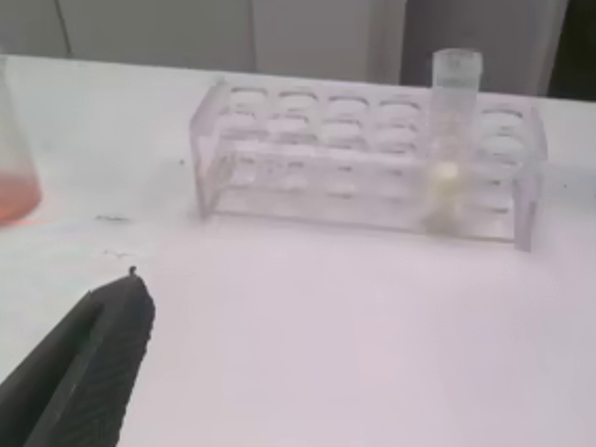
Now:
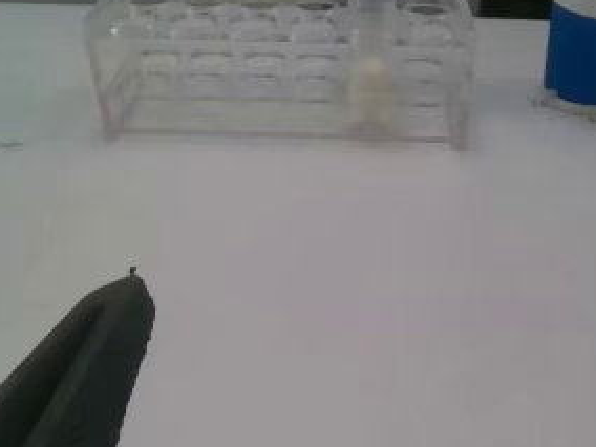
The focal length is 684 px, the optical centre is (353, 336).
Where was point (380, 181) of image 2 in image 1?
[447, 282]
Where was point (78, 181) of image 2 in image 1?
[174, 264]
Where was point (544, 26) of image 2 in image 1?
out of view
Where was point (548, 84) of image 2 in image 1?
out of view
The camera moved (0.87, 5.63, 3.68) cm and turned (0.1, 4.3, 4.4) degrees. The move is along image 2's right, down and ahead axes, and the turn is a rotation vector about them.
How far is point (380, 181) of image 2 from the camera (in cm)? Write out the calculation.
Same point in image 1: (447, 282)
Lens distortion: small
Corrected for the turn = (447, 282) rotated by (-0.1, -4.3, -4.4) degrees = (391, 279)
Parallax in y = 279 - 181 = 98 px
Pixels from centre = 279 - 336 = -57 px
Depth = (focal length * move down - pixels from centre * move ahead) / parallax = (684 * 5.63 - (-57) * 3.68) / 98 = (3850.92 - (-209.76)) / 98 = 4060.68 / 98 = 41.4 cm
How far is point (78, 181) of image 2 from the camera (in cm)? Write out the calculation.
Same point in image 1: (174, 264)
Lens distortion: small
Corrected for the turn = (174, 264) rotated by (-0.1, -4.3, -4.4) degrees = (113, 280)
Parallax in y = 280 - 181 = 99 px
Pixels from centre = 280 - 336 = -56 px
Depth = (focal length * move down - pixels from centre * move ahead) / parallax = (684 * 5.63 - (-56) * 3.68) / 99 = (3850.92 - (-206.08)) / 99 = 4057 / 99 = 41.0 cm
